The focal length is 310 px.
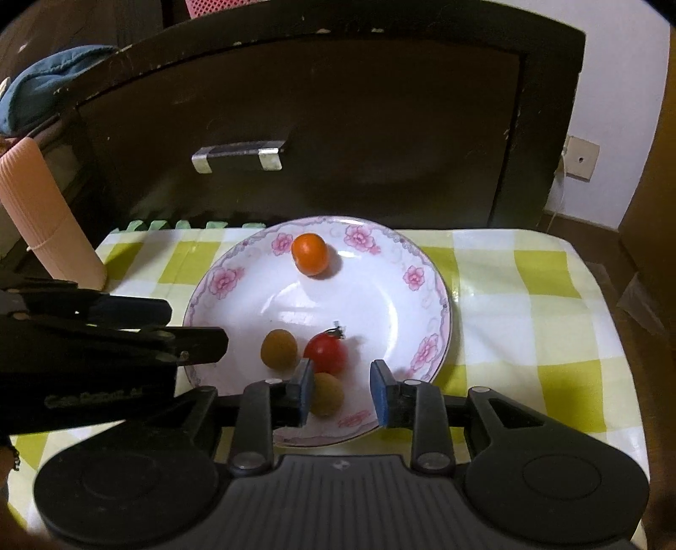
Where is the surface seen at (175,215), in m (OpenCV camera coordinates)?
(-0.197, -0.093, 0.329)

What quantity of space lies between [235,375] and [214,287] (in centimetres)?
7.3

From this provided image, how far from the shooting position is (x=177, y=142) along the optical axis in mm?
255

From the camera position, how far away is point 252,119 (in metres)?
0.23

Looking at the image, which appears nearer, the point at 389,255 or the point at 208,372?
the point at 208,372

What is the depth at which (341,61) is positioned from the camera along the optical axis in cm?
18.1

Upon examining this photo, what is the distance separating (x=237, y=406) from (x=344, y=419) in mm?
97

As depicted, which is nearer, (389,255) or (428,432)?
(428,432)

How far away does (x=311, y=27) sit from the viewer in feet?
0.53

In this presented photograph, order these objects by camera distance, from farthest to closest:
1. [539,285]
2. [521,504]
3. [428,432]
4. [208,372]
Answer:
[539,285]
[208,372]
[428,432]
[521,504]

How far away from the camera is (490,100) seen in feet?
0.58

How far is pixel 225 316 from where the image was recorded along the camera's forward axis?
9.01 inches

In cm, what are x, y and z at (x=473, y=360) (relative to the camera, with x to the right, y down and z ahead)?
(9.2, 4.6, 20.1)

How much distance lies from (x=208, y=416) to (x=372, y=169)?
0.23m

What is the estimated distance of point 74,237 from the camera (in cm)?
22.2

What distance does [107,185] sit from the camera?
30.9cm

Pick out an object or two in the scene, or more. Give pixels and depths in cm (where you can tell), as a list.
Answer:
- orange (311,254): 23.3 cm
- pink ribbed cylinder (47,220)
- white flowered plate (427,351): 18.3 cm
- red tomato (325,354): 18.7 cm
- brown fruit (278,348): 19.5 cm

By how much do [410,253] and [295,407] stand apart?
0.16 meters
